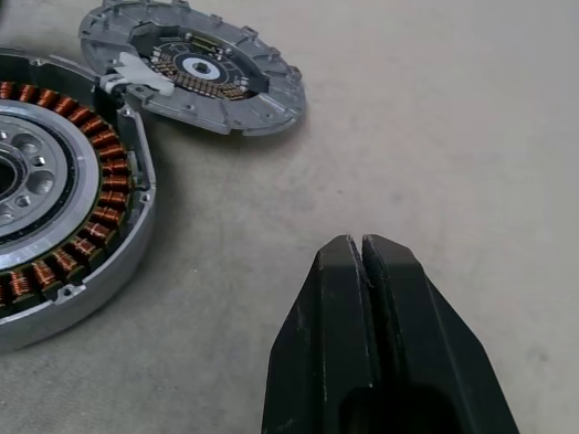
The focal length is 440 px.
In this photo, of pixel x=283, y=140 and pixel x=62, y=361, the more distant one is pixel x=283, y=140.
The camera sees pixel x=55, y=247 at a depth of 5 inches.
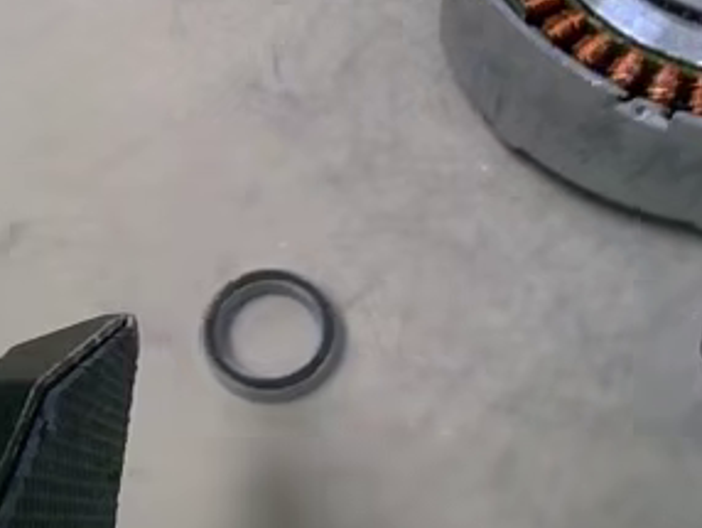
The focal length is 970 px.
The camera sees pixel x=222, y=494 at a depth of 5 inches.
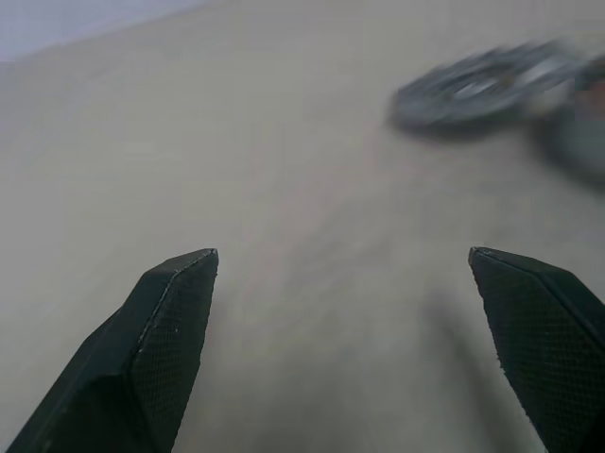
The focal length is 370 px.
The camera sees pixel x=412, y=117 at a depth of 8 inches.
